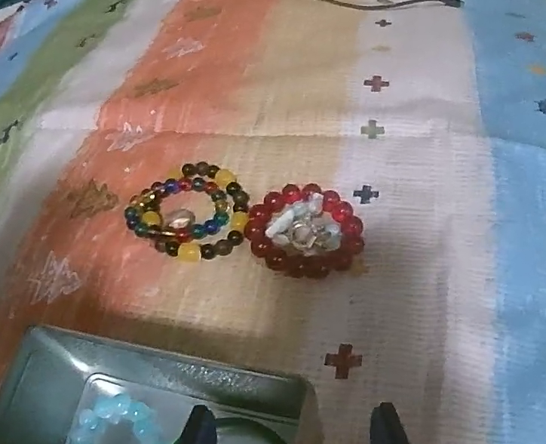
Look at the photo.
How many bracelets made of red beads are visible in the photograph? There is one bracelet made of red beads.
Is the tin at pixel [29, 418] less than 32 cm from the camera? True or false? true
Tell which is farther away: the spot at [325, 261] or the spot at [519, 114]. the spot at [519, 114]
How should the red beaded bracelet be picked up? It should be grasped gently by its beads and lifted slowly, so that the small pieces within its ring are not scattered.
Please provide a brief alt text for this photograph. Beaded bracelets and a metal tray on striped cloth
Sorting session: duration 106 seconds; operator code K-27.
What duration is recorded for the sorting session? 106 seconds
